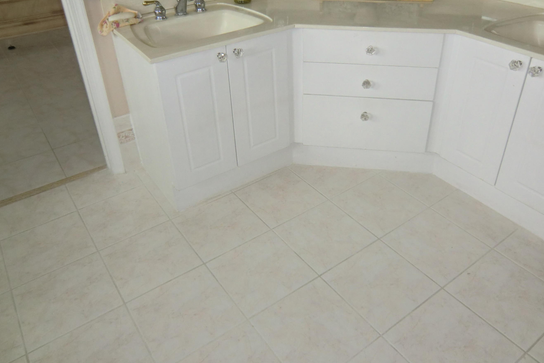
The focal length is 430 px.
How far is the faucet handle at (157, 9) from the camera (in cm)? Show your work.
Edges: (148, 0), (164, 19)
Physical span ~ 11.4 cm
Span in the image = sqrt((164 - 148)**2 + (19 - 0)**2) = 25 px
Distance from the camera = focal length * physical span / span in the image = 430 * 11.4 / 25 = 196.1 cm
